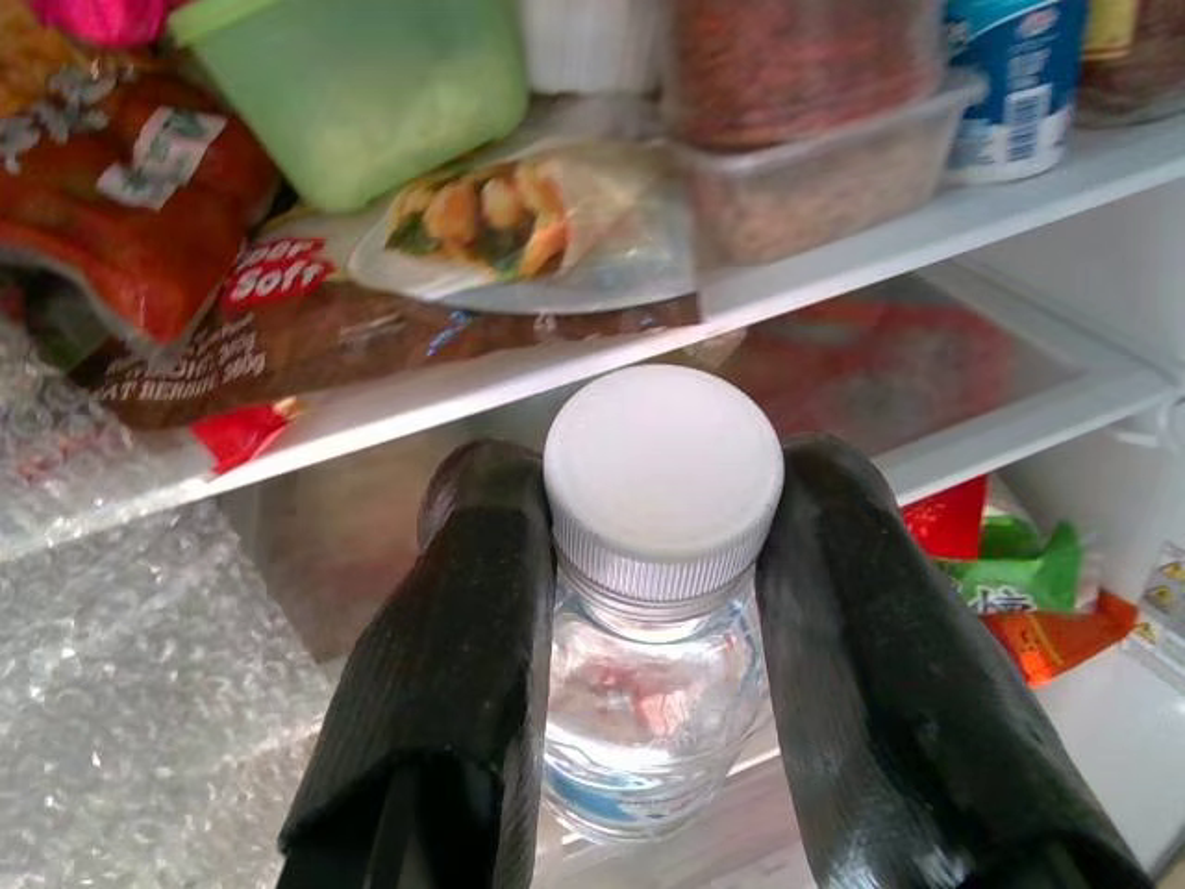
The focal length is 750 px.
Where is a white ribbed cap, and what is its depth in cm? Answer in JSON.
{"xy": [660, 454], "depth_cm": 9.0}
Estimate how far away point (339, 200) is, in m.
0.263
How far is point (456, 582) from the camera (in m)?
0.072
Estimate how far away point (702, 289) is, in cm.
28.0
